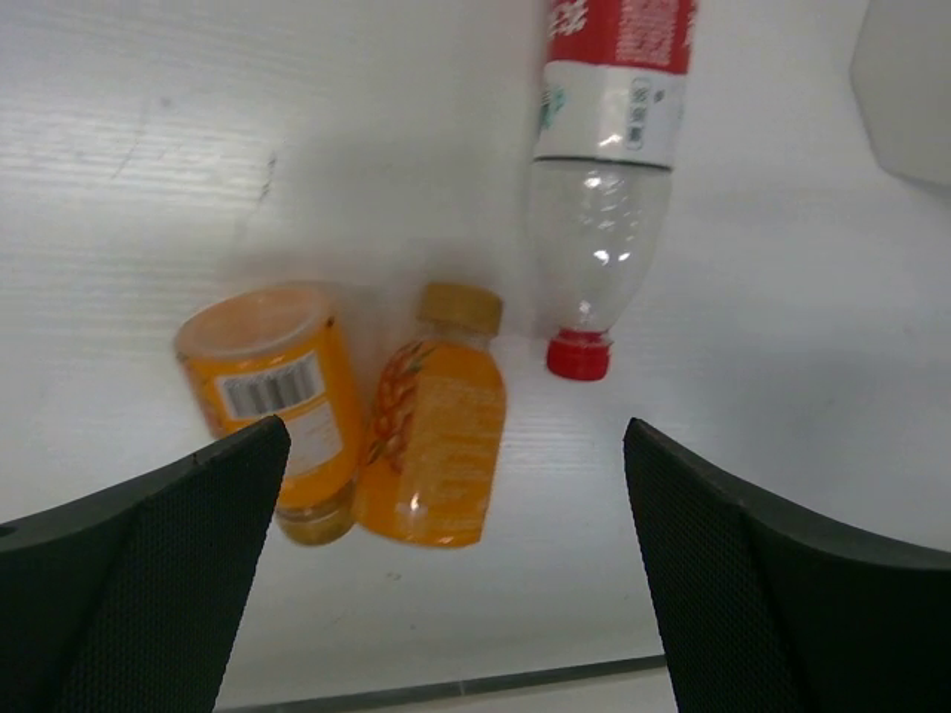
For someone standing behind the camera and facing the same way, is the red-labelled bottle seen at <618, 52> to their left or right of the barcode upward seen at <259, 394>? right
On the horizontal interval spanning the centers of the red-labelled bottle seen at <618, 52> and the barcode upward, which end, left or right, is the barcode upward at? left
